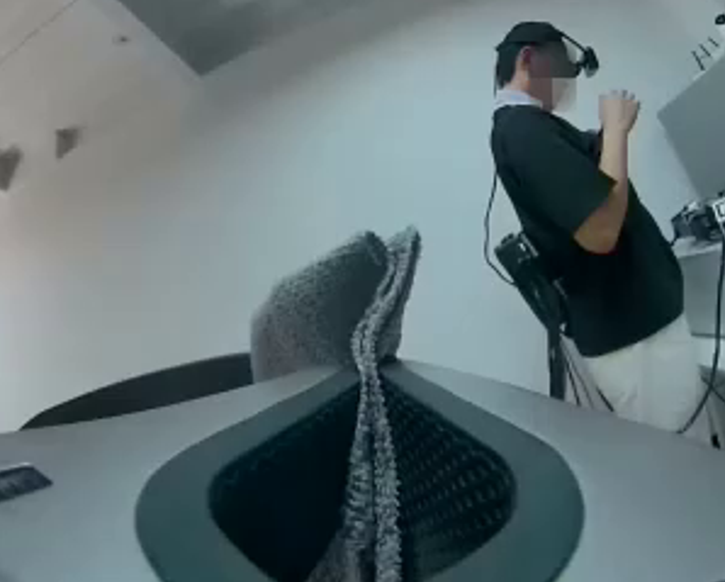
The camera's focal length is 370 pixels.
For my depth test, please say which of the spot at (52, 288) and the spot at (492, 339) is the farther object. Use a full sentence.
Depth comparison of the spot at (52, 288) and the spot at (492, 339): the farther is the spot at (52, 288).

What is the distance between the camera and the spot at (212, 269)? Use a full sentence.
Measured from the camera, the spot at (212, 269) is 215 cm away.

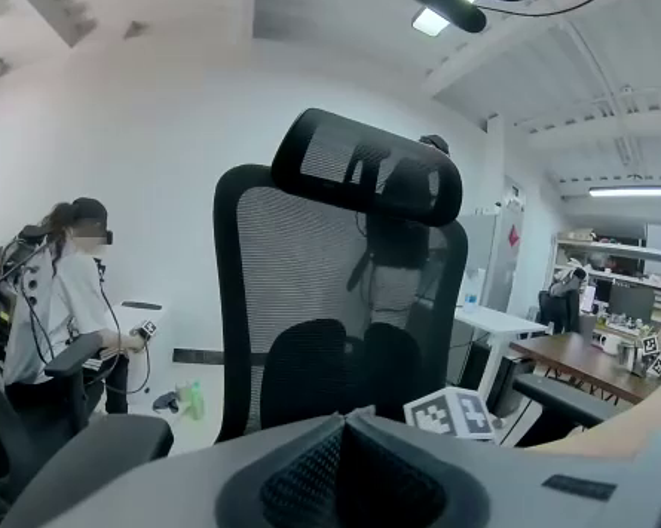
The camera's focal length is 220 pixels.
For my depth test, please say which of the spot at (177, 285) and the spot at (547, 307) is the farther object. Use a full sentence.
Depth comparison of the spot at (177, 285) and the spot at (547, 307): the farther is the spot at (547, 307).

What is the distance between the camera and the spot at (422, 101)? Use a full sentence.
Measured from the camera, the spot at (422, 101) is 236 cm away.

